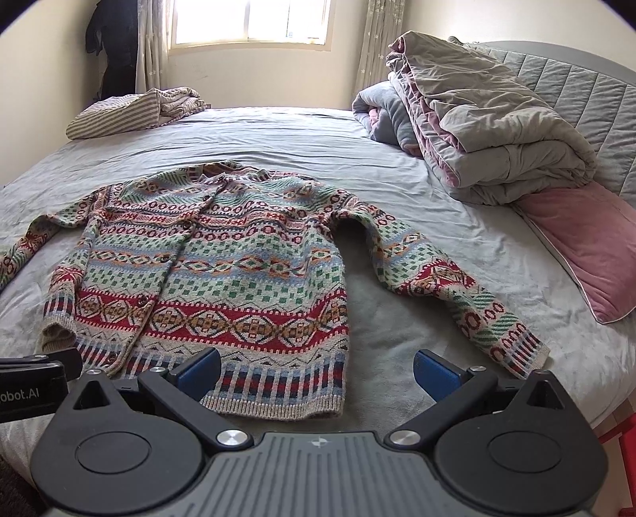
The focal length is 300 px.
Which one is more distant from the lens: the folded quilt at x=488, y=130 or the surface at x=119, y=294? folded quilt at x=488, y=130
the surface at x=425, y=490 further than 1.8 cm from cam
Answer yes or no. yes
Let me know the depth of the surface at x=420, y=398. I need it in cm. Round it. 24
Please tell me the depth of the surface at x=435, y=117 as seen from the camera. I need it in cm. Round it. 68
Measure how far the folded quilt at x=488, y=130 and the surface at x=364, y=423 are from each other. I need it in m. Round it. 0.65
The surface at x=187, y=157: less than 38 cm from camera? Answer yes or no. no
